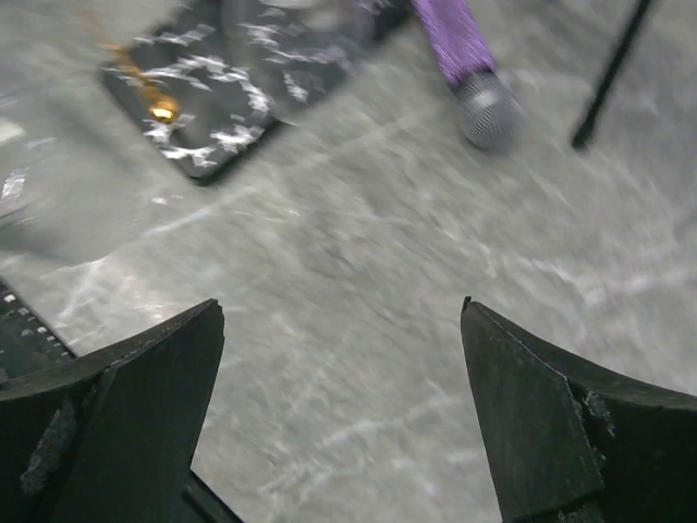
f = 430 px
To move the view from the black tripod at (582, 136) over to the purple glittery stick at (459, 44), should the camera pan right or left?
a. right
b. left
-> b
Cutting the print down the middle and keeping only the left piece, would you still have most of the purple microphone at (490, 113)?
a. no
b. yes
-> a
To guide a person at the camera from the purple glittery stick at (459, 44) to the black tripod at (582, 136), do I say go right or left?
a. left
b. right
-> b
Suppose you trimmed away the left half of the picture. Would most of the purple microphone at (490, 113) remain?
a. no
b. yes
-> b
